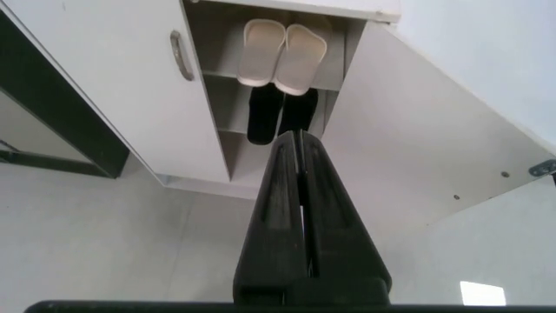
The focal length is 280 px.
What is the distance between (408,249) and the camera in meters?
1.020

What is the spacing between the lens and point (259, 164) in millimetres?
1023

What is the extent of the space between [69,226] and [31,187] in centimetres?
25.3

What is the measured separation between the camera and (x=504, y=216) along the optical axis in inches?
41.75

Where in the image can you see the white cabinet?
(221,130)

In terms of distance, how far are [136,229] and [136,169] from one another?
0.813 feet

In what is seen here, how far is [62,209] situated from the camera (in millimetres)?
1095

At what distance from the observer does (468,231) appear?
1043mm

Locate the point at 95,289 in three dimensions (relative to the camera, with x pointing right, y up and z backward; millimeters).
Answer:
(-624, -470, -977)

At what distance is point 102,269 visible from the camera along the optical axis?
1.005 metres

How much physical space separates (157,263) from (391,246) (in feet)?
2.769

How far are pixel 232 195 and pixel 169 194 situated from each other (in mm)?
248

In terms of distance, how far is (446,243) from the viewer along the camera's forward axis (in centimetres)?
102.6

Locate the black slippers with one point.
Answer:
(263,113)

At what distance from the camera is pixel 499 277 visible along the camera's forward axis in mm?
980

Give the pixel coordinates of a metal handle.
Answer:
[178,55]

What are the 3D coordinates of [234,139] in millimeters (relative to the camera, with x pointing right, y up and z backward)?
(-150, 57, -1065)

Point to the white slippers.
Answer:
[284, 43]
